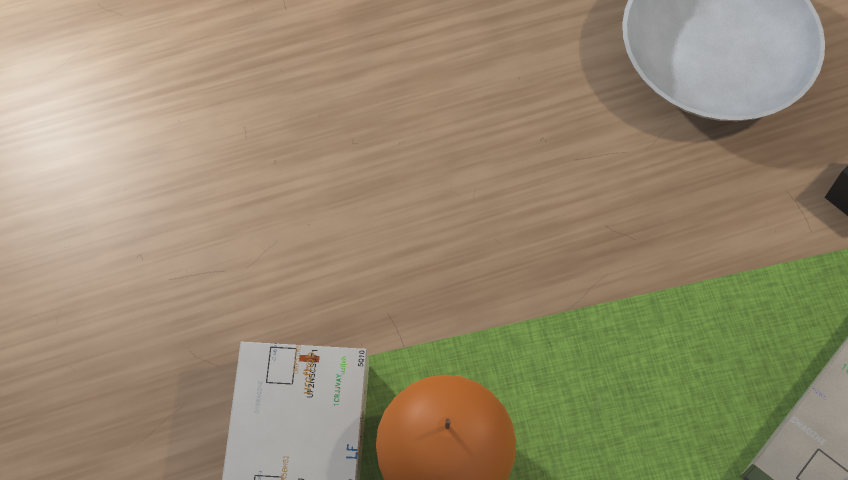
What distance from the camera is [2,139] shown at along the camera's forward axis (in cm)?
76.3

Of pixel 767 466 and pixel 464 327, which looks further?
pixel 464 327

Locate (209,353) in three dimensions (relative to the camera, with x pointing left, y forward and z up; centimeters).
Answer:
(12.6, 70.1, -6.7)

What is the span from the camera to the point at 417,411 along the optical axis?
2.021 feet

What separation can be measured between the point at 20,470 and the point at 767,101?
50.8 cm

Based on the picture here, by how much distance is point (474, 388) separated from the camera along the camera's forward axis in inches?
24.77

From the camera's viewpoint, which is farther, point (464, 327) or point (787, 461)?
point (464, 327)

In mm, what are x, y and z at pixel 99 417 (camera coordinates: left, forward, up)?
(187, 684, -102)

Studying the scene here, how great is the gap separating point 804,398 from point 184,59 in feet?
1.46

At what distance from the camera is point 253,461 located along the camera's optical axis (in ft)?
2.11

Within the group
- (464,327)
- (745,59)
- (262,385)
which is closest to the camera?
(262,385)

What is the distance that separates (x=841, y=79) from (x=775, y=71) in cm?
4.6

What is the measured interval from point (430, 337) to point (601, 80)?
0.21 metres

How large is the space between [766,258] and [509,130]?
0.589 feet

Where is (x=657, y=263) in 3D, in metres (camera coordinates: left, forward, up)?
(-0.143, 0.728, -0.014)

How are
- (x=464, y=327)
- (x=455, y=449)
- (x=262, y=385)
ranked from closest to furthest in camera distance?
(x=455, y=449) < (x=262, y=385) < (x=464, y=327)

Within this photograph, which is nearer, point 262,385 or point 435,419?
point 435,419

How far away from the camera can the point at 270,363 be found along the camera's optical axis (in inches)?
26.22

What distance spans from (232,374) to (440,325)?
0.13 metres

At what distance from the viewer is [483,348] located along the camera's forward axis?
701 millimetres

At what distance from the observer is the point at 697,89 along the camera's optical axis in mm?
778

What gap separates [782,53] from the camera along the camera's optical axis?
2.574 feet

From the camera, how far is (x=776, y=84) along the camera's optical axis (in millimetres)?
774
